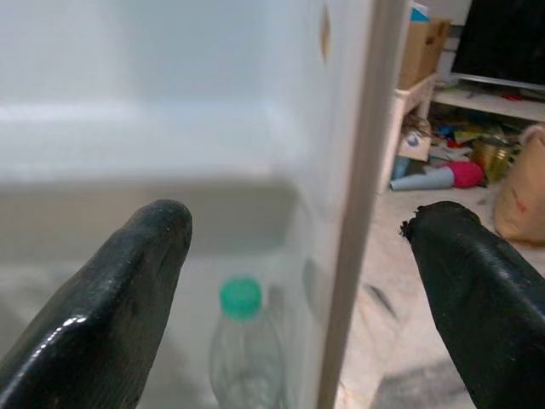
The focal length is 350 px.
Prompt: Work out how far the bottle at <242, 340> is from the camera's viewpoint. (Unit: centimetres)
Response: 28.0 centimetres

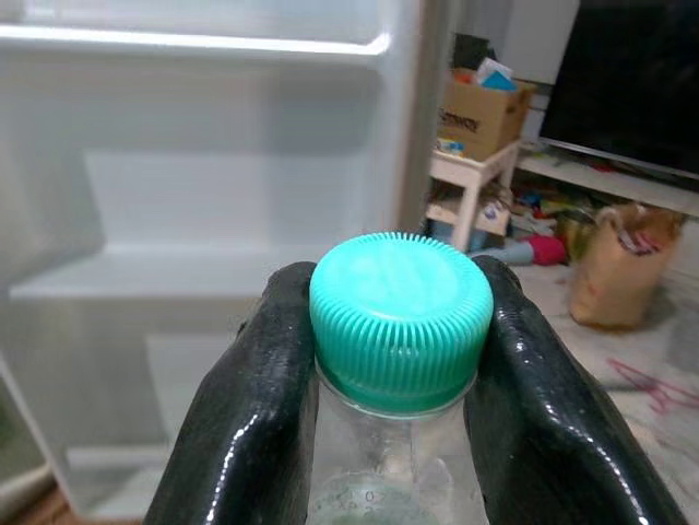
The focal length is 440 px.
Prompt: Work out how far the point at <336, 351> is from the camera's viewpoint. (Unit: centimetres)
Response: 6.9 centimetres

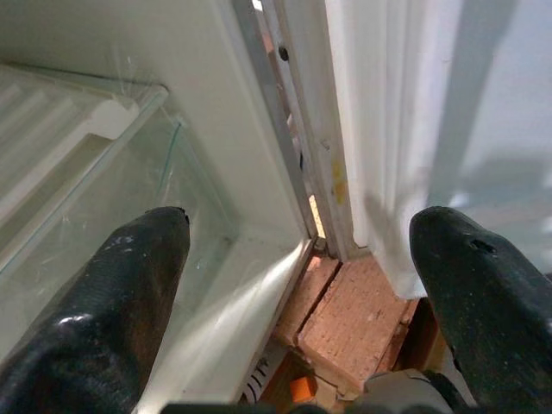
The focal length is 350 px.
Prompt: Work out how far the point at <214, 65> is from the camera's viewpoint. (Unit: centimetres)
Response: 24.6 centimetres

